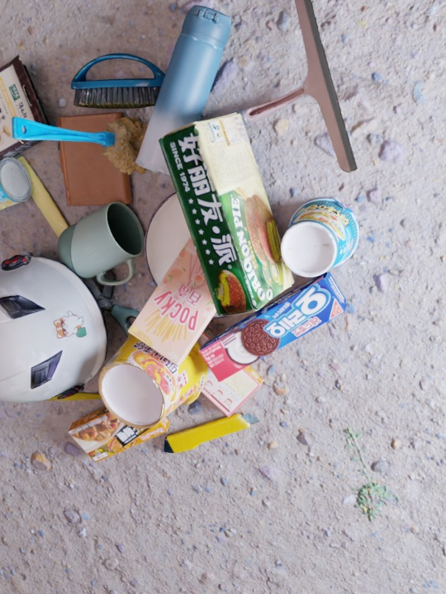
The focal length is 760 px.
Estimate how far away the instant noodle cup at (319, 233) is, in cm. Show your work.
Edges: (319, 198), (319, 276)
True size across the line of sight: about 10.1 cm
Size in pixels = 276 - 198 = 78 px
Depth = focal length * true size / size in pixels = 760 * 10.1 / 78 = 98.4 cm
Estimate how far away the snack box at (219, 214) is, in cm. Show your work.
Edges: (196, 120), (259, 309)
True size across the line of sight: about 25.2 cm
Size in pixels = sqrt((259 - 196)^2 + (309 - 120)^2) = 199 px
Depth = focal length * true size / size in pixels = 760 * 25.2 / 199 = 96.2 cm
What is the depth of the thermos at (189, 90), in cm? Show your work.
Edges: (213, 9), (156, 172)
True size across the line of sight: about 22.6 cm
Size in pixels = sqrt((213 - 156)^2 + (172 - 9)^2) = 173 px
Depth = focal length * true size / size in pixels = 760 * 22.6 / 173 = 99.3 cm
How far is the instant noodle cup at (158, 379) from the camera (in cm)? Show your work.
Edges: (99, 375), (206, 374)
True size across the line of sight: about 15.4 cm
Size in pixels = sqrt((206 - 99)^2 + (375 - 374)^2) = 107 px
Depth = focal length * true size / size in pixels = 760 * 15.4 / 107 = 109.4 cm
